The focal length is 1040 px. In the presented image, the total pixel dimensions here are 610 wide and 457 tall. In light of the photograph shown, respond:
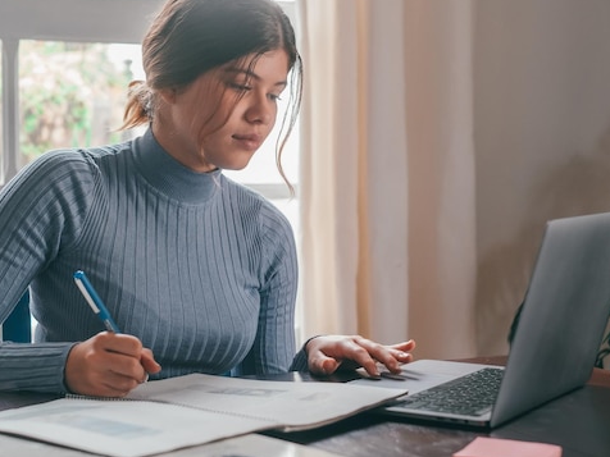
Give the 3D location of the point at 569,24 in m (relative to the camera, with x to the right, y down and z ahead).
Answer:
(0.67, -0.51, 2.64)

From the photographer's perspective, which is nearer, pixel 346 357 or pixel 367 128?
pixel 346 357

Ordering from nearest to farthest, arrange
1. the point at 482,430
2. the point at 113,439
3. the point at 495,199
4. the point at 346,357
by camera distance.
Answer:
1. the point at 113,439
2. the point at 482,430
3. the point at 346,357
4. the point at 495,199

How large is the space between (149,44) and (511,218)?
1304 millimetres

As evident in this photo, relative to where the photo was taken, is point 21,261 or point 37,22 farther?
point 37,22

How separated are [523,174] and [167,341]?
140 centimetres

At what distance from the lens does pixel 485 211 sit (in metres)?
2.57

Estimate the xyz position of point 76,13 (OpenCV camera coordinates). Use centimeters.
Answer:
(-48, -45, 215)

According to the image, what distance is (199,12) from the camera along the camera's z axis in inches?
58.8

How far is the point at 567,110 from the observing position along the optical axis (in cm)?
265

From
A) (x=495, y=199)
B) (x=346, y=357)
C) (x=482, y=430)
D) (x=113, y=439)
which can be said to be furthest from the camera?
(x=495, y=199)

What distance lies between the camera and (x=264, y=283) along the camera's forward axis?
1.67m

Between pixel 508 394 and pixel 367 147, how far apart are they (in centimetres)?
129

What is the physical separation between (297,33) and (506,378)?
1.39 meters

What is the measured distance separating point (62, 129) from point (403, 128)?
74 centimetres

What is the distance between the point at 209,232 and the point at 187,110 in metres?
0.20

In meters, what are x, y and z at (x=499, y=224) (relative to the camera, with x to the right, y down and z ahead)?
(0.48, -0.01, 2.58)

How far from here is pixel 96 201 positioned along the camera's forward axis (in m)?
1.48

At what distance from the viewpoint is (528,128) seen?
2.60 meters

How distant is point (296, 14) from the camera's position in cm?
222

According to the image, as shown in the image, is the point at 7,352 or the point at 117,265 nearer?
the point at 7,352

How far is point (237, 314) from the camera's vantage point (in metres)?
1.54

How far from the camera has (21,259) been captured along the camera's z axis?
137 cm
